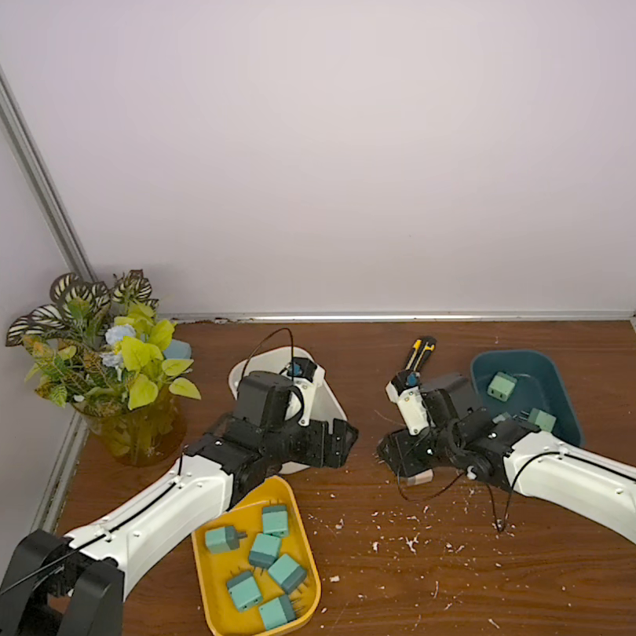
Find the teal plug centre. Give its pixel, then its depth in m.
(265, 549), 0.887 m
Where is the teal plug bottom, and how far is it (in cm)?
(287, 573), 85.4 cm
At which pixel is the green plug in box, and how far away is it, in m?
(502, 385), 1.087 m
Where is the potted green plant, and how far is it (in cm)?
(107, 352), 84.9 cm
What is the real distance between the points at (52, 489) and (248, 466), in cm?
58.9
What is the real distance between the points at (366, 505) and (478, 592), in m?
0.220
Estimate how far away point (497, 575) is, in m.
0.880
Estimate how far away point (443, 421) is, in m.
0.719
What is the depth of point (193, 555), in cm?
83.7
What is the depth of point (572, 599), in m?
0.861
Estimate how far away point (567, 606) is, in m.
0.851
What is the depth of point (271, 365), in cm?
108.9
